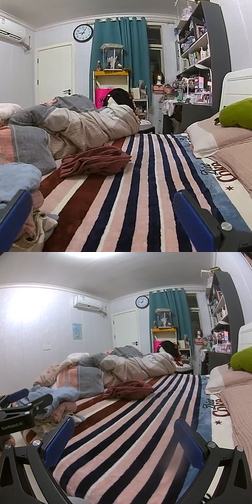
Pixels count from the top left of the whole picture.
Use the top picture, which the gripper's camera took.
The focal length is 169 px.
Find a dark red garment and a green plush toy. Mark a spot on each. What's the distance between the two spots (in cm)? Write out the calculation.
Dark red garment: pixel (96, 161), depth ≈ 65.8 cm
Green plush toy: pixel (244, 113), depth ≈ 72.7 cm
Gap in the image plane ≈ 89.8 cm
Depth gap = 72.7 − 65.8 = 6.9 cm
Distance = √(gap in the image plane² + depth gap²) = √(89.8² + 6.9²) = 90.1 cm
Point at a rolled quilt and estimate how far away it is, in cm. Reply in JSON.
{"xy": [82, 124], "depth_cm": 90.6}
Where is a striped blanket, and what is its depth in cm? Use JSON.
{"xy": [131, 217], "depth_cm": 42.3}
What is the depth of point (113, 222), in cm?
40.4
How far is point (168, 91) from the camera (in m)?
2.761
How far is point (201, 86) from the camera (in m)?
1.902
